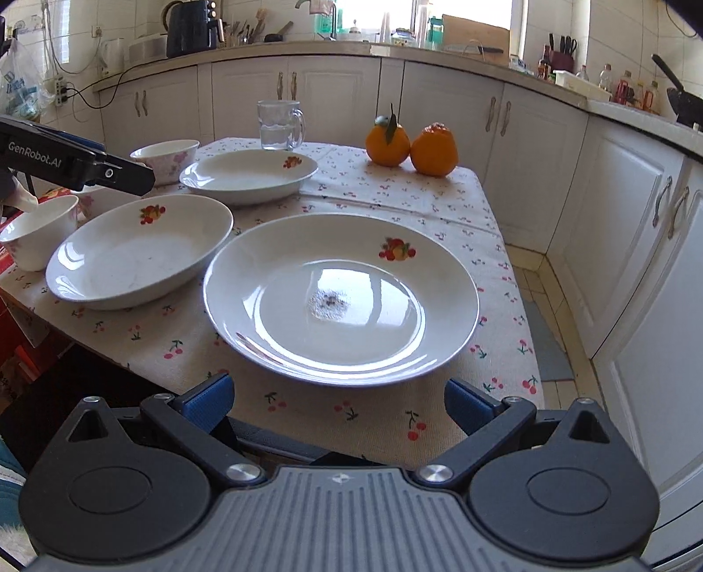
How far away does pixel (186, 146) sit from the point where this was shot (cm)? A rough figure will do. Just the number. 44
How far away does pixel (320, 180) sit from the point where this was shot (cm)? A rough figure will do. Just the number. 44
Which of pixel (563, 482) or pixel (491, 284) is the shorter distance from the camera? pixel (563, 482)
